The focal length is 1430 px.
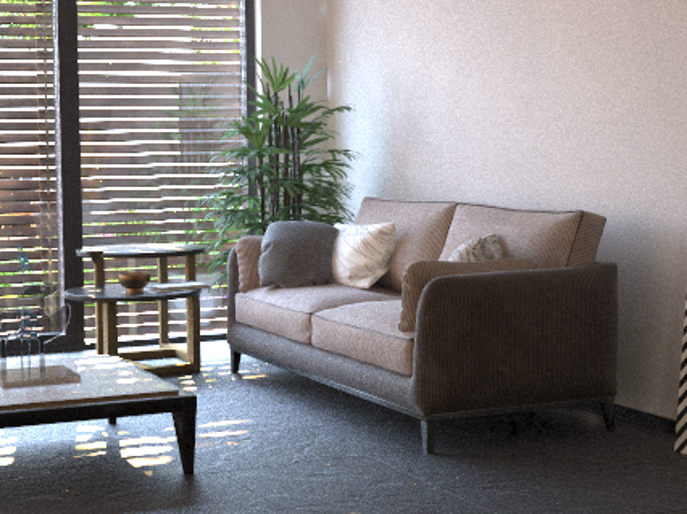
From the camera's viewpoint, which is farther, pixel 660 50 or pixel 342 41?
pixel 342 41

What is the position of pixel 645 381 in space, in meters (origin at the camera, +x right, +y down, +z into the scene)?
(1.27, 0.52, 6.03)

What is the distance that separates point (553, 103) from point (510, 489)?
2218mm

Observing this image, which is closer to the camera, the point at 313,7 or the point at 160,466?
the point at 160,466

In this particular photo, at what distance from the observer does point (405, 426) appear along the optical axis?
20.0ft

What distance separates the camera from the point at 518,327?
18.4 feet

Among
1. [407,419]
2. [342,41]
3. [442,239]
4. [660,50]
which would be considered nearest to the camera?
[660,50]

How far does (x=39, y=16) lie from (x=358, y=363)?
342 cm

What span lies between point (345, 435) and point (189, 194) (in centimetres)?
319

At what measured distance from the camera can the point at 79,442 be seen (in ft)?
19.2

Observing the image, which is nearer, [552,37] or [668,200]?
[668,200]

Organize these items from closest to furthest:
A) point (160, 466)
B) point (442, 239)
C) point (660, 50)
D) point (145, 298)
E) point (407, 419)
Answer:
point (160, 466)
point (660, 50)
point (407, 419)
point (442, 239)
point (145, 298)

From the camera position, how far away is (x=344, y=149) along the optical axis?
8.69m

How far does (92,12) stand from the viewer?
8411mm

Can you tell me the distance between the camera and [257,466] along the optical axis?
5371mm

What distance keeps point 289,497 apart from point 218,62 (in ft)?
14.4

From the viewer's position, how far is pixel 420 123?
777 centimetres

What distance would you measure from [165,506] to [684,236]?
237 centimetres

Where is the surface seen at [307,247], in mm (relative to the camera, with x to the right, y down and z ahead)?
(-182, -49, 7158)

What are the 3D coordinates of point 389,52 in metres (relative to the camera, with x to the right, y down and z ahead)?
(0.26, -1.16, 8.07)

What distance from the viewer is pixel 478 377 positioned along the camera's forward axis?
556cm

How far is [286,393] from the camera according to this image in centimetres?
690

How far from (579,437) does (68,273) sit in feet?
12.1
